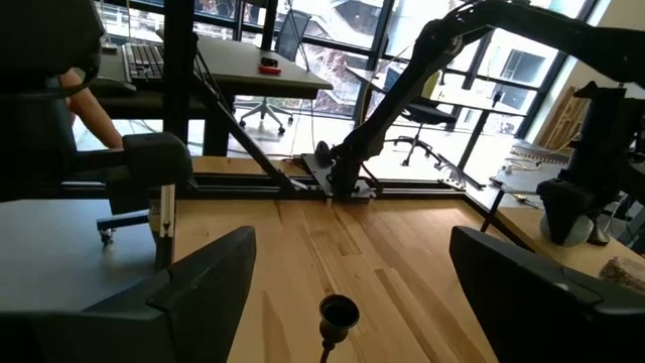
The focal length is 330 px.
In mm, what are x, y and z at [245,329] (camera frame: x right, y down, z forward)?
(-106, 186, 411)

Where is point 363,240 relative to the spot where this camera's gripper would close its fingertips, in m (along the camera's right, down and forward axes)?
(0.056, 0.094, 0.524)

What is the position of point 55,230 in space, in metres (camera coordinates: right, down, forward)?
(-1.319, 0.233, 1.558)

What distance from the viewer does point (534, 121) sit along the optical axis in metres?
5.267

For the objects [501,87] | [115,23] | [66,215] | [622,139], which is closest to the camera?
[622,139]

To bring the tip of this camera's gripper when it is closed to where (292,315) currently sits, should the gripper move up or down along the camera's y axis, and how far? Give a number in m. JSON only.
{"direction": "down", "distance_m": 0.164}

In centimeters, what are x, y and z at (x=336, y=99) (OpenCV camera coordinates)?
(8.8, -101.7, 401.4)

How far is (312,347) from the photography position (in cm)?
41.1

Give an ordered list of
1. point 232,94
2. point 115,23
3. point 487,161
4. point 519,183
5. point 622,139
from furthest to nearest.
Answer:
point 487,161 → point 519,183 → point 115,23 → point 232,94 → point 622,139

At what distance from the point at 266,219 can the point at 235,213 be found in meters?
0.060

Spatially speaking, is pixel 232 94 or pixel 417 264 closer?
pixel 417 264

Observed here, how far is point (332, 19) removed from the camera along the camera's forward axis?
3564 mm

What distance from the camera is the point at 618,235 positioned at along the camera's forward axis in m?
3.034

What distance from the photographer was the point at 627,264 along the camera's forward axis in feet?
1.310

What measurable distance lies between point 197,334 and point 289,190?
0.624 meters

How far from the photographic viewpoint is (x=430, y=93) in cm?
254.8

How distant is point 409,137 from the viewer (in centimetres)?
378.6

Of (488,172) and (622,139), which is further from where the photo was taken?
(488,172)

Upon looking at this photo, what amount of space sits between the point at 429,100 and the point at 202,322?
2685 mm

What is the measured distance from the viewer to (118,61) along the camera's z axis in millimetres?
1035

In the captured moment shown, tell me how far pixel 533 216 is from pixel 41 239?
6.371 ft

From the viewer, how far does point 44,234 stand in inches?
60.08

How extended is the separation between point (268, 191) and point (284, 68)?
2.173 ft

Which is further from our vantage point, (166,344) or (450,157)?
(450,157)

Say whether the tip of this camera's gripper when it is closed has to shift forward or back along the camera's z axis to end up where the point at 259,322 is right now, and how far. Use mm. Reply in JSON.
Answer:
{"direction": "forward", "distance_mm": 316}

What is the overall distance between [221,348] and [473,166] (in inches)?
164.09

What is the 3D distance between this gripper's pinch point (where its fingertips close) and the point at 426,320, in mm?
451
